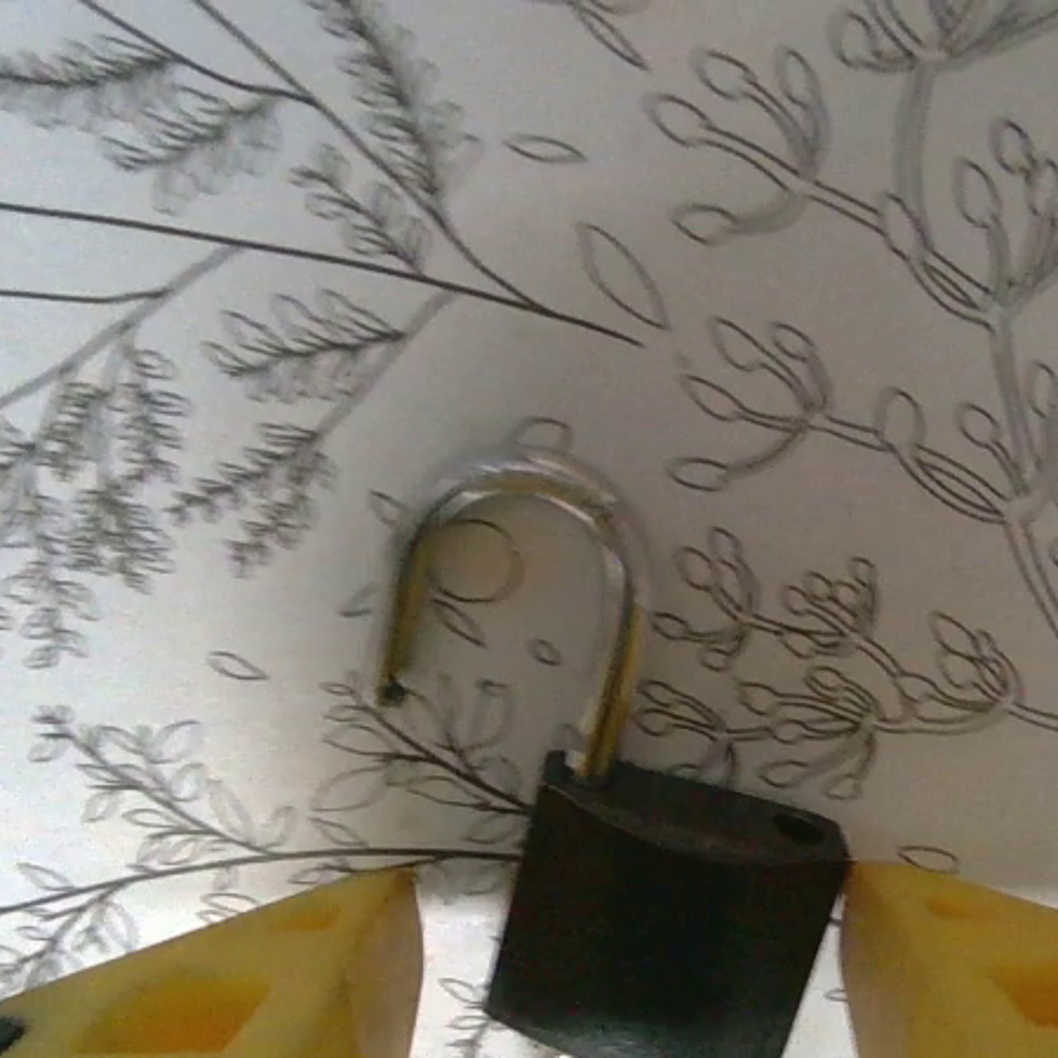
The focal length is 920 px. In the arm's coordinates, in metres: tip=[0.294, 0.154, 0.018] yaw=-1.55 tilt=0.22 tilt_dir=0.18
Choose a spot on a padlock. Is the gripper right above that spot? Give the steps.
Padlock: pixel (673, 941)
Where the gripper would land: (632, 913)
Offset right in the picture ≈ 0.004 m
Offset up in the picture ≈ 0.000 m
Picture right, in the arm's axes = (cos(yaw), sin(yaw)) = (cos(-1.55), sin(-1.55)) = (0.021, -1.000)
Picture up, in the arm's axes = (-sin(yaw), cos(yaw)) = (1.000, 0.021)
Move = offset right · picture right + offset up · picture up = 0.004 · (0.021, -1.000) + 0.000 · (1.000, 0.021) = (0.000, -0.004) m
Goal = tip + move = (0.294, 0.154) + (0.000, -0.004) = (0.294, 0.150) m
Distance to move = √(0.000² + (-0.004)²) = 0.004 m
Lined up (within 0.02 m)? 0.004 < 0.02, so yes
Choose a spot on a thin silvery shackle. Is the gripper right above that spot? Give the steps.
Thin silvery shackle: pixel (532, 600)
Where the gripper would land: (632, 913)
Offset right in the picture ≈ -0.009 m
Offset up in the picture ≈ 0.031 m
Picture right, in the arm's axes = (cos(yaw), sin(yaw)) = (cos(-1.55), sin(-1.55)) = (0.021, -1.000)
Picture up, in the arm's axes = (-sin(yaw), cos(yaw)) = (1.000, 0.021)
Move = offset right · picture right + offset up · picture up = -0.009 · (0.021, -1.000) + 0.031 · (1.000, 0.021) = (0.031, 0.010) m
Goal = tip + move = (0.294, 0.154) + (0.031, 0.010) = (0.325, 0.164) m
Distance to move = √(0.031² + 0.010²) = 0.033 m
Lined up (within 0.02 m)? 0.033 ≥ 0.02, so no
